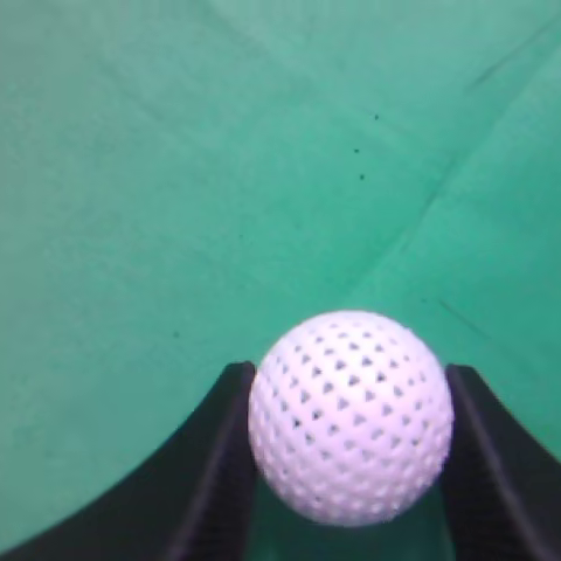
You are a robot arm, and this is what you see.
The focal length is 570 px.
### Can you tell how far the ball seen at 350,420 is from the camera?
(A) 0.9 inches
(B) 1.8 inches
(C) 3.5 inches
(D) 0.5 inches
C

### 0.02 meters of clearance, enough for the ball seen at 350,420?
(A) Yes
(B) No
B

